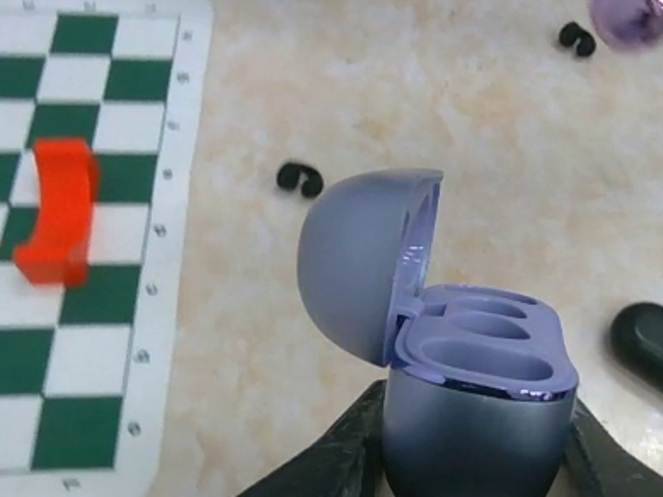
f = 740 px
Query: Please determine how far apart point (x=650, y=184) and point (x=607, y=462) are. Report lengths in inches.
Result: About 14.7 inches
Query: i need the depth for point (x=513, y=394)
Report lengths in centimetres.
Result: About 9.0 centimetres
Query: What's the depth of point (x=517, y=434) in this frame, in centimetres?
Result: About 9.1 centimetres
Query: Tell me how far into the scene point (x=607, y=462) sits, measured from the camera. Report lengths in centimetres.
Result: About 9.4 centimetres
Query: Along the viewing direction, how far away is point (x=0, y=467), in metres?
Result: About 0.360 metres
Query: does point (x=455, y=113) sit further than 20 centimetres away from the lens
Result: Yes
